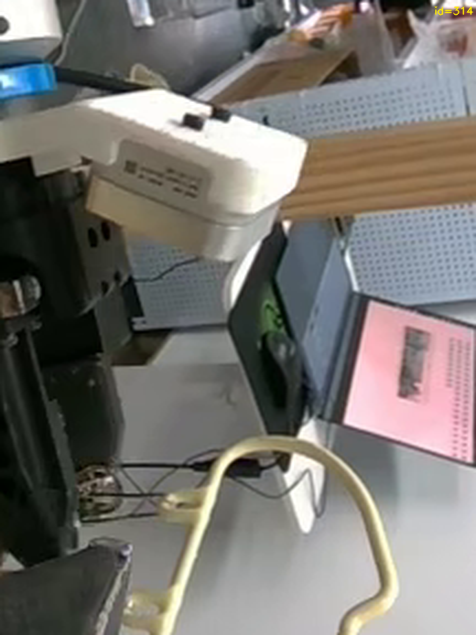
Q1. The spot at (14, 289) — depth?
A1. about 0.218 m

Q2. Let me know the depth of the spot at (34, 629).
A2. about 0.092 m

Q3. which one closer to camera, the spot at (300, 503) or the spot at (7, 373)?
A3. the spot at (7, 373)

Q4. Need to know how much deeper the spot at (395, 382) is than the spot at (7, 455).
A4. about 1.169 m

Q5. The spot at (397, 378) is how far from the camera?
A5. about 1.414 m

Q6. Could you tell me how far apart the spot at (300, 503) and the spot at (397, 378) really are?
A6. about 0.319 m

